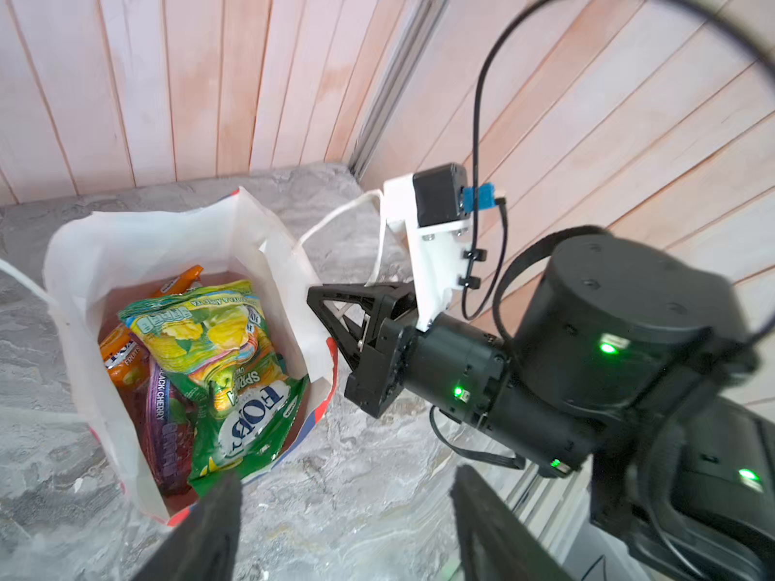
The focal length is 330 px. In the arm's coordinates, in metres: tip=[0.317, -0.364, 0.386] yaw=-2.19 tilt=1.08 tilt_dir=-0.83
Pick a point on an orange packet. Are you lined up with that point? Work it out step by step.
Orange packet: at (126, 354)
Going straight down, the gripper lands at: (227, 519)
Offset right in the picture ≈ -0.113 m
Offset up in the picture ≈ 0.103 m
Picture right, in the arm's axes = (cos(yaw), sin(yaw)) = (cos(-2.19), sin(-2.19)) = (-0.580, -0.814)
Picture up, in the arm's axes = (-sin(yaw), cos(yaw)) = (0.814, -0.580)
Move = offset right × picture right + offset up × picture up = -0.113 × (-0.580, -0.814) + 0.103 × (0.814, -0.580) = (0.149, 0.032) m
Goal = tip + move = (0.317, -0.364) + (0.149, 0.032) = (0.466, -0.332) m
Length of the move = √(0.149² + 0.032²) = 0.152 m
Lined up (within 0.02 m)? 0.152 ≥ 0.02, so no
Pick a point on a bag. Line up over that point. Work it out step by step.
Bag: at (93, 241)
Going straight down, the gripper lands at: (227, 519)
Offset right in the picture ≈ -0.142 m
Offset up in the picture ≈ 0.156 m
Picture right, in the arm's axes = (cos(yaw), sin(yaw)) = (cos(-2.19), sin(-2.19)) = (-0.580, -0.814)
Picture up, in the arm's axes = (-sin(yaw), cos(yaw)) = (0.814, -0.580)
Move = offset right × picture right + offset up × picture up = -0.142 × (-0.580, -0.814) + 0.156 × (0.814, -0.580) = (0.209, 0.025) m
Goal = tip + move = (0.317, -0.364) + (0.209, 0.025) = (0.526, -0.339) m
Length of the move = √(0.209² + 0.025²) = 0.210 m
Lined up to begin with (within 0.02 m)? 0.210 ≥ 0.02, so no
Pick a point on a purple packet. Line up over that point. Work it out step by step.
Purple packet: at (165, 418)
Going straight down, the gripper lands at: (227, 519)
Offset right in the picture ≈ -0.072 m
Offset up in the picture ≈ 0.060 m
Picture right, in the arm's axes = (cos(yaw), sin(yaw)) = (cos(-2.19), sin(-2.19)) = (-0.580, -0.814)
Picture up, in the arm's axes = (-sin(yaw), cos(yaw)) = (0.814, -0.580)
Move = offset right × picture right + offset up × picture up = -0.072 × (-0.580, -0.814) + 0.060 × (0.814, -0.580) = (0.091, 0.024) m
Goal = tip + move = (0.317, -0.364) + (0.091, 0.024) = (0.408, -0.340) m
Length of the move = √(0.091² + 0.024²) = 0.094 m
Lined up to begin with (within 0.02 m)? 0.094 ≥ 0.02, so no
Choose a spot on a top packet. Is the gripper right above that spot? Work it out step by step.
Top packet: at (219, 362)
Going straight down, the gripper lands at: (227, 519)
Offset right in the picture ≈ -0.042 m
Offset up in the picture ≈ 0.094 m
Picture right, in the arm's axes = (cos(yaw), sin(yaw)) = (cos(-2.19), sin(-2.19)) = (-0.580, -0.814)
Picture up, in the arm's axes = (-sin(yaw), cos(yaw)) = (0.814, -0.580)
Move = offset right × picture right + offset up × picture up = -0.042 × (-0.580, -0.814) + 0.094 × (0.814, -0.580) = (0.101, -0.020) m
Goal = tip + move = (0.317, -0.364) + (0.101, -0.020) = (0.418, -0.384) m
Length of the move = √(0.101² + (-0.020)²) = 0.103 m
Lined up (within 0.02 m)? 0.103 ≥ 0.02, so no
